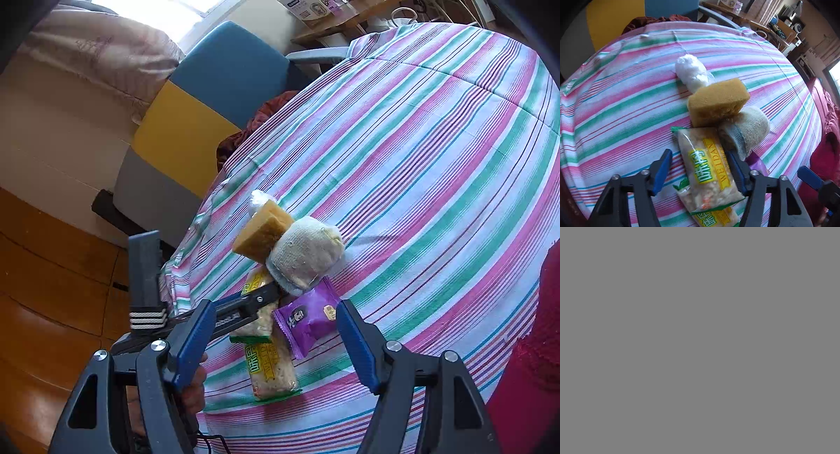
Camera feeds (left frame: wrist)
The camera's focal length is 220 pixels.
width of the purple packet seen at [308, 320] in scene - 6 cm
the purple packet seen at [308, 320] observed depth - 17 cm
